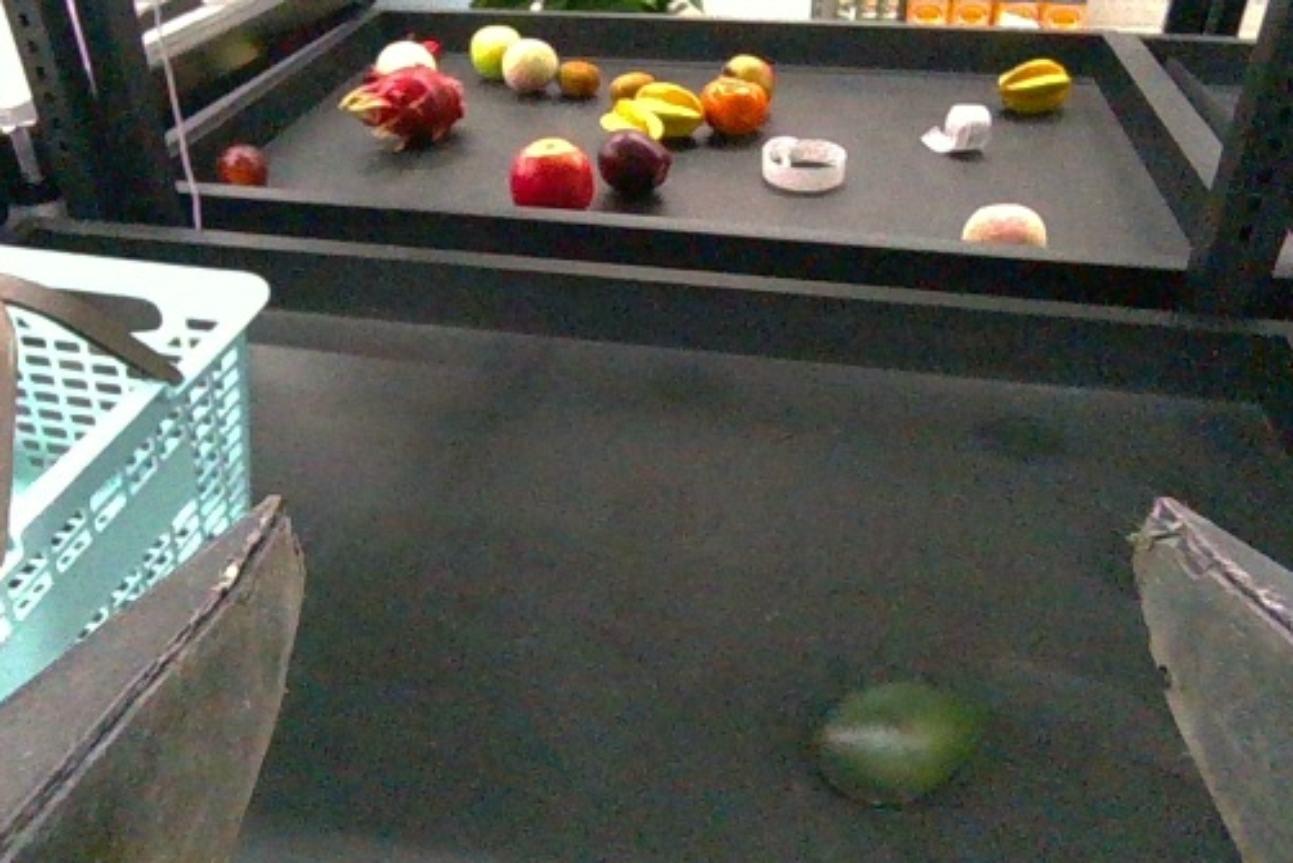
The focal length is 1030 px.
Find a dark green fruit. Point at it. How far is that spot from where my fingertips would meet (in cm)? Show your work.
Where the fingertips would meet: at (692, 524), depth ~ 10.0 cm
Dark green fruit: at (900, 743), depth ~ 51.8 cm
Forward = object depth - fingertip depth = 51.8 - 10.0 = 41.8 cm
Right of the fingertips ~ 13.9 cm
Down from the fingertips ~ 20.6 cm
Total distance = sqrt(forward**2 + right**2 + down**2) = sqrt(41.8**2 + 13.9**2 + 20.6**2) = 48.6 cm
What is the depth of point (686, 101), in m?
1.29
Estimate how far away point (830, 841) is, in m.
0.51
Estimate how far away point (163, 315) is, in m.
0.61
